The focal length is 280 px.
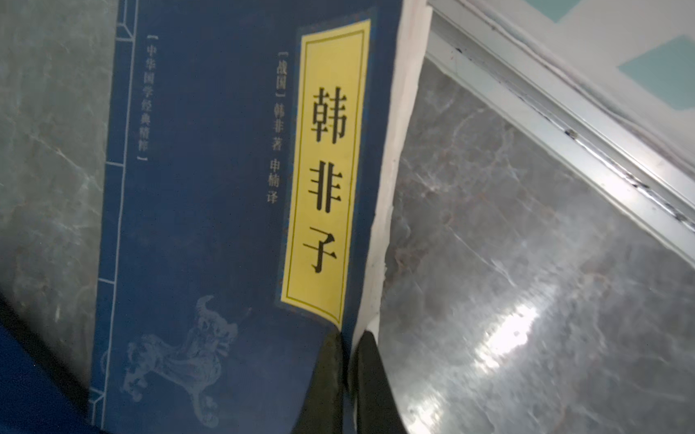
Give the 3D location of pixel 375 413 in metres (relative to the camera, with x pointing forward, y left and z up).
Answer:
(0.068, -0.007, -0.043)

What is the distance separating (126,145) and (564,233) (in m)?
0.180

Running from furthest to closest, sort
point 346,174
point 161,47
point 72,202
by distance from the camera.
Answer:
point 72,202 → point 161,47 → point 346,174

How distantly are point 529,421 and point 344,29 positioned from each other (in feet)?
0.486

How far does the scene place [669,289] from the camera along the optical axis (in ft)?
0.313

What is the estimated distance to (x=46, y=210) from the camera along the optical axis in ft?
0.452

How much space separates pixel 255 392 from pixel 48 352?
0.119 metres

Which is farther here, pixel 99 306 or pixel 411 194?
pixel 99 306

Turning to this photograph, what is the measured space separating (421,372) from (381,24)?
0.118 metres

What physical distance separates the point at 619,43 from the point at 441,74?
2.83 inches

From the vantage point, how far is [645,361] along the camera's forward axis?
0.099m

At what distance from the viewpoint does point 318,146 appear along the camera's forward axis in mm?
92

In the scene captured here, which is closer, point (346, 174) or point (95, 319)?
point (346, 174)

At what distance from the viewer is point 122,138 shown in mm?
120

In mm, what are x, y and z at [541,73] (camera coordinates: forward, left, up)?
(135, -99, 69)

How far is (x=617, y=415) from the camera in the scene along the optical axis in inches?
4.03

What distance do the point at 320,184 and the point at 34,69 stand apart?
6.26 inches

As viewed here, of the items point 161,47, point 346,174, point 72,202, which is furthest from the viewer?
point 72,202

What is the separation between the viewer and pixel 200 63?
0.109 m

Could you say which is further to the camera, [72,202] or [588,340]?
[72,202]

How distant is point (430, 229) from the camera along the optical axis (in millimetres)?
106

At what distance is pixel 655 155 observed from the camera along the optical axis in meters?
0.131

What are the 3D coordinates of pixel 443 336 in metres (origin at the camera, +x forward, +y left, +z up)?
(0.110, -0.038, -0.043)
